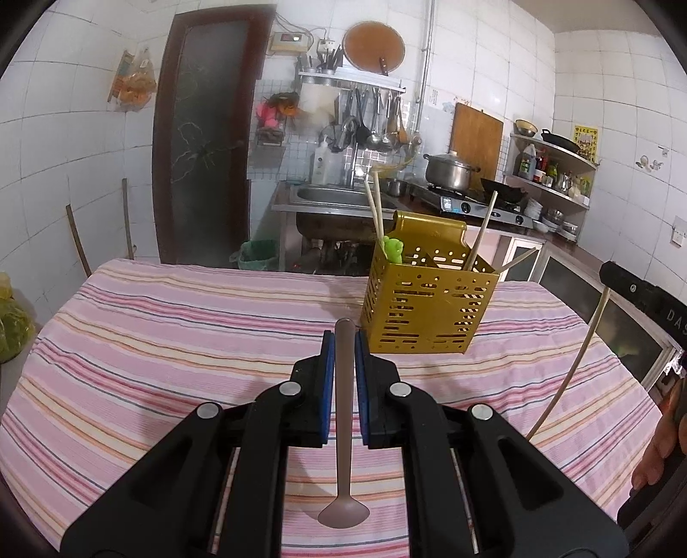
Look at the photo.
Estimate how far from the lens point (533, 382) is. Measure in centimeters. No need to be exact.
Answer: 28 centimeters
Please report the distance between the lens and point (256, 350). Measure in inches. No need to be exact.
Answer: 12 inches
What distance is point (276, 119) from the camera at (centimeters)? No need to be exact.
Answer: 124 centimeters
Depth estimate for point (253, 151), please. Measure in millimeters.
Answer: 1321 millimeters
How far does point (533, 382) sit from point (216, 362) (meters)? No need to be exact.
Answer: 0.42 meters
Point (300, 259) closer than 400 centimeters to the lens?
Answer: yep
